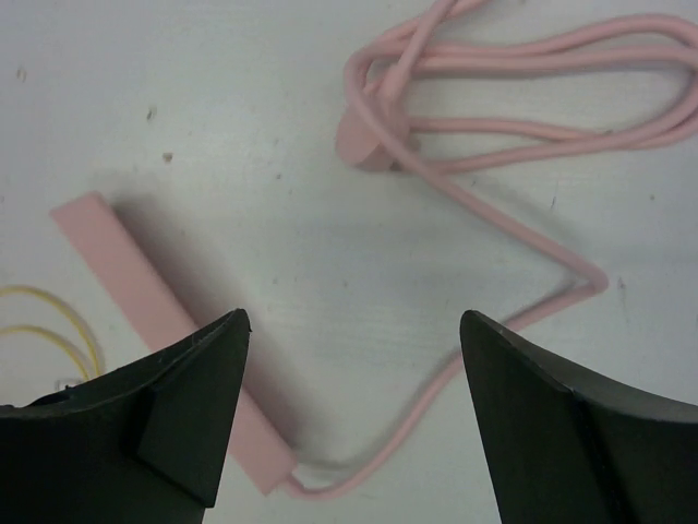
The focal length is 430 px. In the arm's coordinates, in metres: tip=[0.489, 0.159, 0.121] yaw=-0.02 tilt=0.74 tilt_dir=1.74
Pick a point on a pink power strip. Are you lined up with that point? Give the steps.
Pink power strip: pixel (85, 218)
Spot straight below the gripper: (386, 272)
Gap right in the picture ≈ -0.175 m
Gap up in the picture ≈ 0.033 m
Picture right, in the arm's axes = (cos(yaw), sin(yaw)) = (cos(-0.02), sin(-0.02)) = (1.000, -0.020)
Picture up, in the arm's axes = (-sin(yaw), cos(yaw)) = (0.020, 1.000)
Move = gap right * picture right + gap up * picture up = -0.175 * (1.000, -0.020) + 0.033 * (0.020, 1.000) = (-0.174, 0.037) m
New position = tip + move = (0.489, 0.159) + (-0.174, 0.037) = (0.315, 0.196) m
Distance to move = sqrt((-0.174)^2 + 0.037^2) = 0.178 m
Lined up (within 0.02 m)? 0.178 >= 0.02, so no
